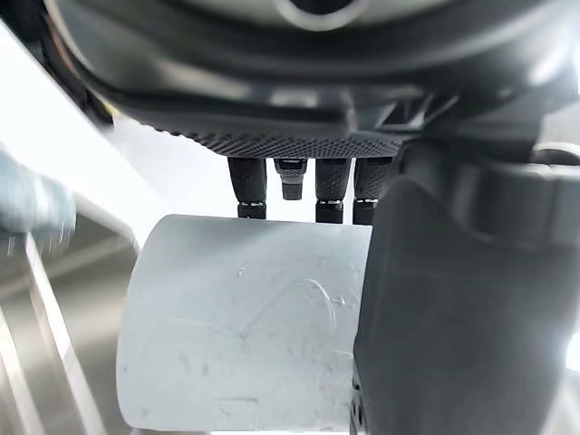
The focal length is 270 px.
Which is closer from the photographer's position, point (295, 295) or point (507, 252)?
point (507, 252)

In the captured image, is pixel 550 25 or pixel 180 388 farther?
pixel 180 388

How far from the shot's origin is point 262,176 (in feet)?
0.430

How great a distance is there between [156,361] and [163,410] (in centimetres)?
1.4

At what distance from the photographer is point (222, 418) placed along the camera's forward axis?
75mm

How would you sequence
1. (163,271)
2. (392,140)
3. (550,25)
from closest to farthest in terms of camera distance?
1. (550,25)
2. (392,140)
3. (163,271)

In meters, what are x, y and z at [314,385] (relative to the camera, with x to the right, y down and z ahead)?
(0.003, 0.041, 0.073)

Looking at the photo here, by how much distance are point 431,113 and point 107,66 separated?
59 millimetres

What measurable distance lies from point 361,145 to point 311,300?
44mm

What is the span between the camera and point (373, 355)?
2.46 inches

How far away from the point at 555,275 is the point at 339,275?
0.161 ft

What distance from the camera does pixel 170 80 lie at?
0.049m

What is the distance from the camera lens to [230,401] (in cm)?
7.4

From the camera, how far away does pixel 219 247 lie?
0.086 m

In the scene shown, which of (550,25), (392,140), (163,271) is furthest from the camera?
(163,271)

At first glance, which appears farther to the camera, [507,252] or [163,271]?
[163,271]

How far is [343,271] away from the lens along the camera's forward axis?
82mm

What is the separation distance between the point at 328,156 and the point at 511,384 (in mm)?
62

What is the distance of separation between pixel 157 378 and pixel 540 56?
0.357 feet

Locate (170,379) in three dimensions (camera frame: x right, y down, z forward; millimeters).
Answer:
(-37, 41, 75)

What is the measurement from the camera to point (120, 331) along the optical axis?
78 millimetres

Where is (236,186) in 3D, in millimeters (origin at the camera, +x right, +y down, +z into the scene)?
(-32, -22, 132)

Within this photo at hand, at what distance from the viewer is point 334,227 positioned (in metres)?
0.092
